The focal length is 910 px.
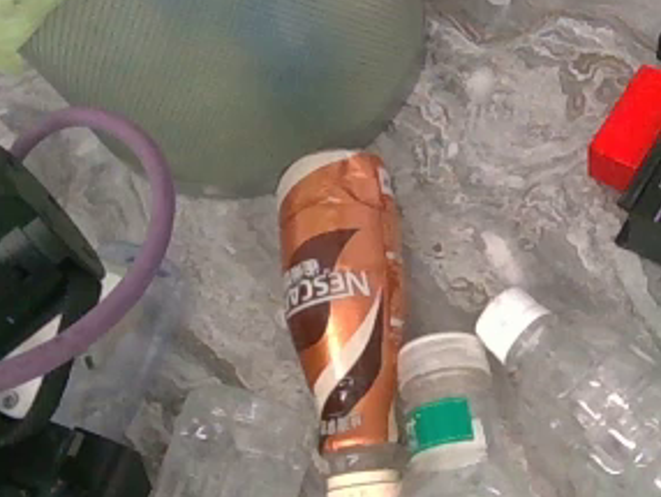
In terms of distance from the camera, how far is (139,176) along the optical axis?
1.758ft

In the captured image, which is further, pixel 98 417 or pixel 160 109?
pixel 98 417

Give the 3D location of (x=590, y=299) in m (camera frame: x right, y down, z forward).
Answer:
(0.127, 0.025, 0.437)

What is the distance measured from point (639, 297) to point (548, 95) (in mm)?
128

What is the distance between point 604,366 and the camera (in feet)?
1.192

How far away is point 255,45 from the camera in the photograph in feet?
1.278

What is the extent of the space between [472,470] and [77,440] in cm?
15.9

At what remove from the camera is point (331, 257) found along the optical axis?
413mm

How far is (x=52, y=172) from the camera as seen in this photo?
553mm

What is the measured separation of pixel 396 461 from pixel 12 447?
153 mm

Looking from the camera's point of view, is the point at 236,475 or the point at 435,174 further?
the point at 435,174

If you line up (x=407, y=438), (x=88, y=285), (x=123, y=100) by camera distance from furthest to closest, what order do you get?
(x=123, y=100), (x=407, y=438), (x=88, y=285)

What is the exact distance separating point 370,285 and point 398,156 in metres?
0.114

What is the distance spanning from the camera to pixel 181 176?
19.67 inches

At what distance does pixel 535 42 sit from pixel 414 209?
5.01 inches

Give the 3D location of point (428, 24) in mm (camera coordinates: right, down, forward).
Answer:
(60, -137, 538)

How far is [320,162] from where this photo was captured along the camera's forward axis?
431 millimetres

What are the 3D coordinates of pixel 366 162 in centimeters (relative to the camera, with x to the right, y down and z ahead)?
(1.8, -4.1, 43.4)

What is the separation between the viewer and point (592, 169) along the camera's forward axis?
1.493 feet

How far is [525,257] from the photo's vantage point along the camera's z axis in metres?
0.455

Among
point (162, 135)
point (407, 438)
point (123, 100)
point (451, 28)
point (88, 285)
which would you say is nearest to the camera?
point (88, 285)

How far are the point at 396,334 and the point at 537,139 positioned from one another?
0.145 m
